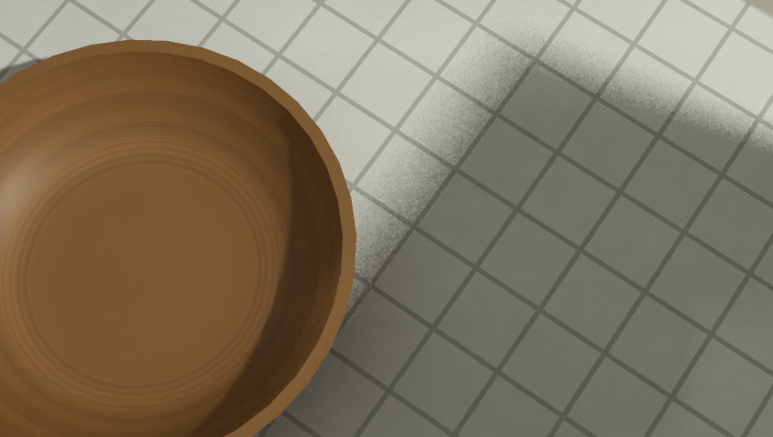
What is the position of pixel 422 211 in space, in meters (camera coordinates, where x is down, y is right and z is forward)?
(-0.002, 0.009, 0.288)

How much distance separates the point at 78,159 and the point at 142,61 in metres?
0.029

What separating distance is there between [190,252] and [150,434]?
4.4 cm

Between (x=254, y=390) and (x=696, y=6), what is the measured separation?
147 mm

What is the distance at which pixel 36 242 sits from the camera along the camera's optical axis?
28.2cm

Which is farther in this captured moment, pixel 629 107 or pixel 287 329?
pixel 629 107

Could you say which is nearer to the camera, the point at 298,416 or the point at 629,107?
the point at 298,416

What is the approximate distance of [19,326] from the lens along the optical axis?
0.275 meters

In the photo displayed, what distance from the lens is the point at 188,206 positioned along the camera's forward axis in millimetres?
285

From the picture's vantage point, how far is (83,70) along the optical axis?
27.9 cm

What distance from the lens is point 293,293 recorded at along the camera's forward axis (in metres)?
0.273

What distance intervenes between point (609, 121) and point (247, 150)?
8.8 centimetres

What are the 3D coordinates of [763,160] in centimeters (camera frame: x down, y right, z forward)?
(-1.4, 9.1, 29.2)

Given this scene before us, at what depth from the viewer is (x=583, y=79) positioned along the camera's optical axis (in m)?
0.299

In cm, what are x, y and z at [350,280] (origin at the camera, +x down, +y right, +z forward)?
(1.3, -0.8, 25.9)

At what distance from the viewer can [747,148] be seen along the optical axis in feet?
0.960

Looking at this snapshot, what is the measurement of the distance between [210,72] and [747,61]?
0.434 feet

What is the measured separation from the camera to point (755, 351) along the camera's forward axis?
0.277m

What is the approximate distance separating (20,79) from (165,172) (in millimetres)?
39

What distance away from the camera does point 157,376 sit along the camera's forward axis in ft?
0.892
